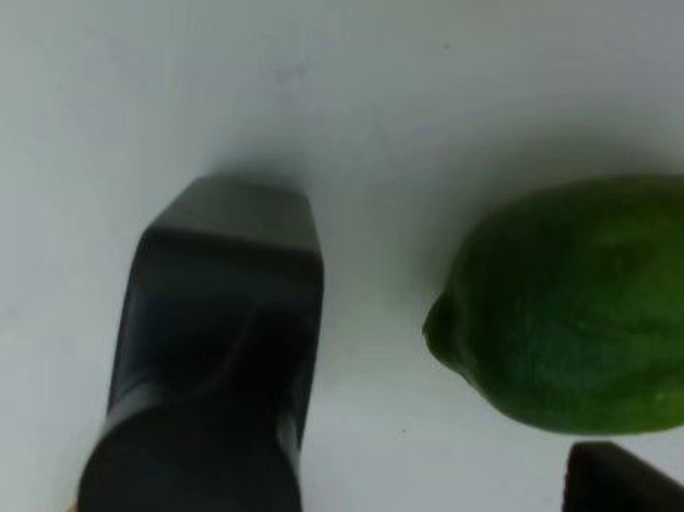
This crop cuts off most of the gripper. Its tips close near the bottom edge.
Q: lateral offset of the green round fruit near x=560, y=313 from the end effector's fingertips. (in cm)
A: 7.4 centimetres to the right
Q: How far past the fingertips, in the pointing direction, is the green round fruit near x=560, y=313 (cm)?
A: 7.6 centimetres
